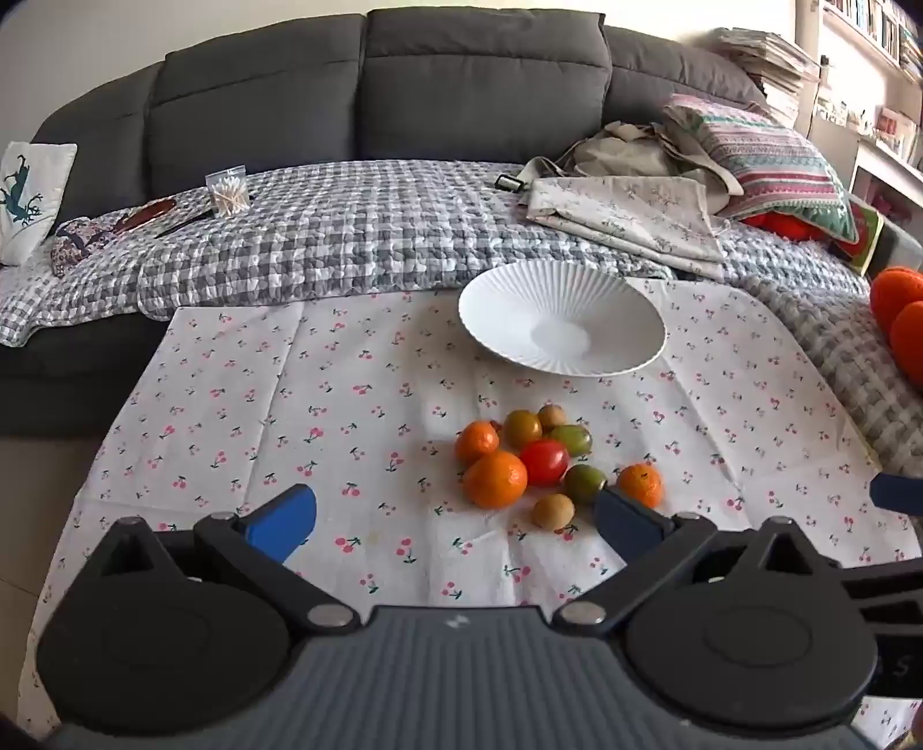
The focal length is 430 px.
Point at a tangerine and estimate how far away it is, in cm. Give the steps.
Position in the image: (495, 480)
Edge pixels: (473, 503), (518, 458)
Span in pixels = √((518 - 473)² + (503 - 458)²) = 64 px
True span ≈ 4.4 cm
Distance = focal length · true span / span in pixels = 430 · 4.4 / 64 = 29.6 cm
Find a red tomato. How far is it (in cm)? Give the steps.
Position in the image: (546, 457)
Edge pixels: (538, 440), (554, 485)
Span in pixels = √((554 - 538)² + (485 - 440)²) = 48 px
True span ≈ 3.6 cm
Distance = focal length · true span / span in pixels = 430 · 3.6 / 48 = 32.2 cm
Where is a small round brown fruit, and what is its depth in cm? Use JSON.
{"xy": [552, 511], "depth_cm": 27.9}
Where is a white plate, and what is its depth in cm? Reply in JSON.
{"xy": [549, 316], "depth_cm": 47.6}
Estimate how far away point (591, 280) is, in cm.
48.6
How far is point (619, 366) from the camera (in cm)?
37.4
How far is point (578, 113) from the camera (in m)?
0.814
